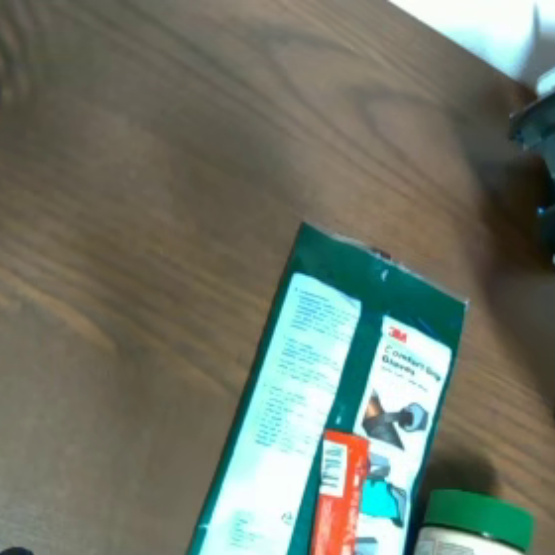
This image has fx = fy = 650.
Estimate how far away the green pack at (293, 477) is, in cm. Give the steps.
True span ≈ 12.8 cm
Opposite edges: (223, 455), (408, 514)
Apparent span = √((408 - 223)² + (514 - 455)²) = 194 px
Distance = focal length · true span / apparent span = 650 · 12.8 / 194 = 42.9 cm
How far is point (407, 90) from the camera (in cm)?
50.5
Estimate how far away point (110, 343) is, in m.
0.384
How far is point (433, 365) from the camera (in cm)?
45.3
